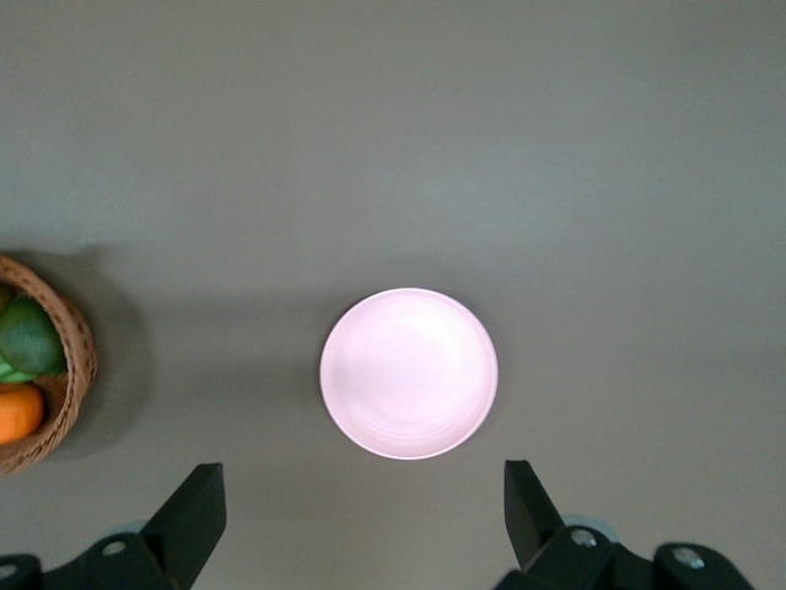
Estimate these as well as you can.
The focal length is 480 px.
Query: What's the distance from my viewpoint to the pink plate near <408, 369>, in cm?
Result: The camera is separated from the pink plate near <408, 369> by 55.1 cm.
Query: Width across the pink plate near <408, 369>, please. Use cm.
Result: The span of the pink plate near <408, 369> from edge to edge is 19.6 cm.
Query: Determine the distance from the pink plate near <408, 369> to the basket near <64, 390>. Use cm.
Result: Going straight from the pink plate near <408, 369> to the basket near <64, 390> covers 40.1 cm.
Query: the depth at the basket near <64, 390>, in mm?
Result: The basket near <64, 390> has a depth from the camera of 548 mm.
